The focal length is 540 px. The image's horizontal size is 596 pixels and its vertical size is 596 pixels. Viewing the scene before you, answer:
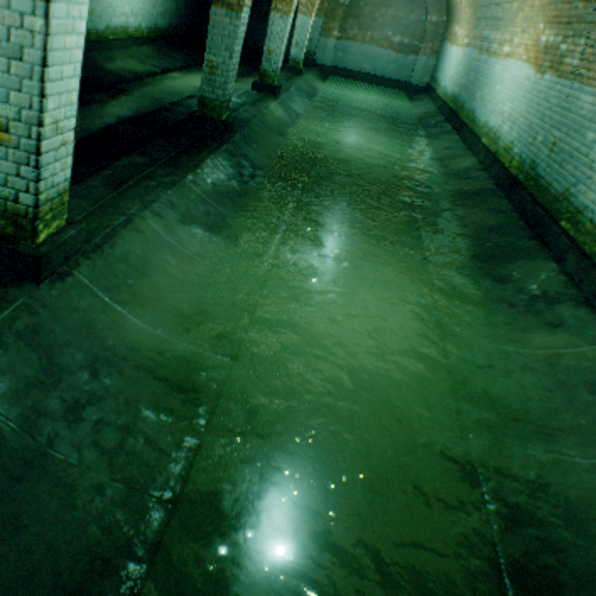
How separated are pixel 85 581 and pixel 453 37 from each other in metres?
18.9

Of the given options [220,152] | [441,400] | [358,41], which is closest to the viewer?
[441,400]

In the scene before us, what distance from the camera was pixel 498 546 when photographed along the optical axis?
324 centimetres

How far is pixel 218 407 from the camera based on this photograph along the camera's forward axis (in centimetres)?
371

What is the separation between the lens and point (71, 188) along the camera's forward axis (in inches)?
196

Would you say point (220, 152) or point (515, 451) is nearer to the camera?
point (515, 451)

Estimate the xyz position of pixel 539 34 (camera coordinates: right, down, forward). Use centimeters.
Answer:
(397, -440, 888)

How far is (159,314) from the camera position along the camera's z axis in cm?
408

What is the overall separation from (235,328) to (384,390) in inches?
47.8

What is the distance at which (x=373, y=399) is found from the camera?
4.22m

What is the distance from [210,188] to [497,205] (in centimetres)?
440

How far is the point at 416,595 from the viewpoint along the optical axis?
300 cm

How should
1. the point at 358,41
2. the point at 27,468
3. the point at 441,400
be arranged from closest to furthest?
the point at 27,468 → the point at 441,400 → the point at 358,41

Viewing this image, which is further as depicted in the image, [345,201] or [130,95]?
[130,95]

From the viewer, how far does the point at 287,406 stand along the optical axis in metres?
3.91

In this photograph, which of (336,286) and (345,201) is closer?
(336,286)

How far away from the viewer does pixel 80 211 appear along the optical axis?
459 cm

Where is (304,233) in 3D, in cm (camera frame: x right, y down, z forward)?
(6, -82, 663)

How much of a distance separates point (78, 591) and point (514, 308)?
4618 mm

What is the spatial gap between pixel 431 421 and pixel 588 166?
4.03m

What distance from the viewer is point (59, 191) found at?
357cm

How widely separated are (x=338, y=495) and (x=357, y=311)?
2.18m

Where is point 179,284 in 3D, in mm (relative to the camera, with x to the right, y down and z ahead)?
(-1013, -131, 4521)
